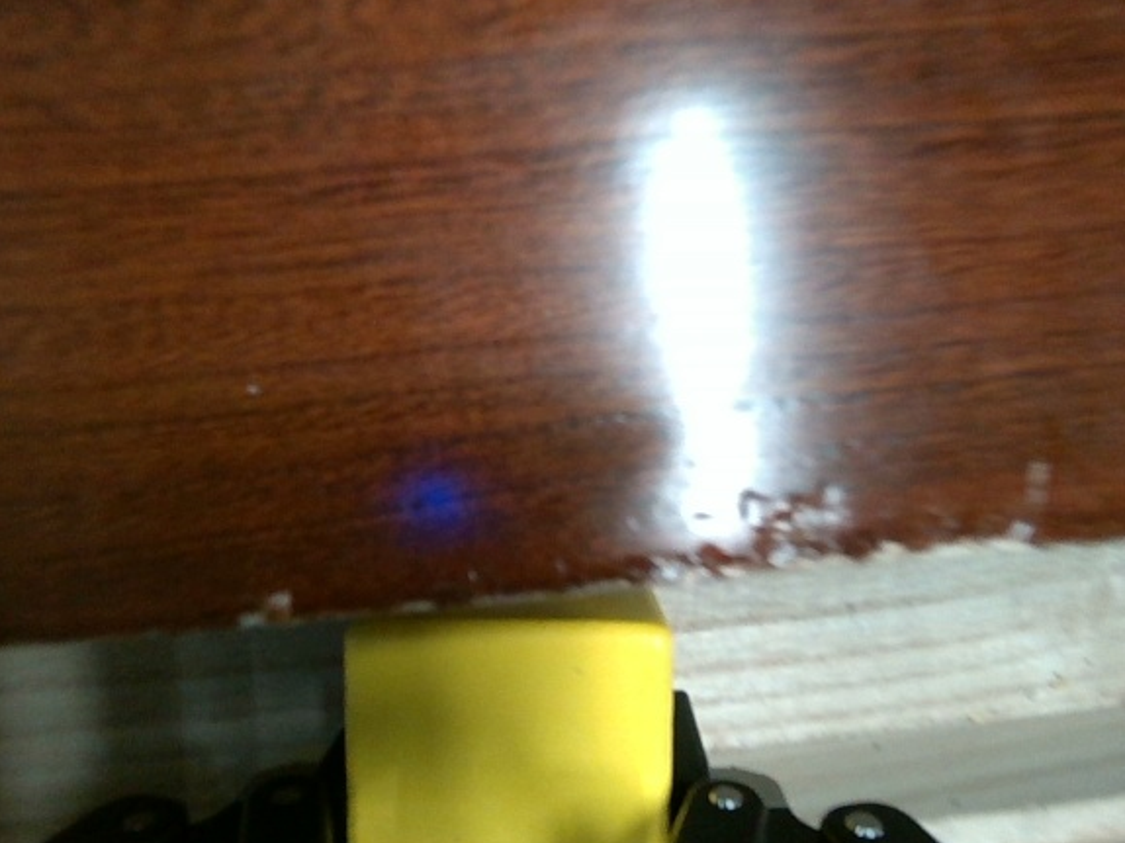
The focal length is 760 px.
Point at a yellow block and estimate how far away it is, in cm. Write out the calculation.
Position in the image: (509, 736)
Edge pixels: (349, 757), (670, 757)
Size in the image = 670 − 349 = 321 px
Physical size ≈ 4.9 cm
Depth = focal length × physical size / size in the image = 760 × 4.9 / 321 = 11.6 cm
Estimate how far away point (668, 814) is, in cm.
11.9
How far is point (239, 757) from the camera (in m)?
0.172
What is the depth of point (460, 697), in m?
0.114
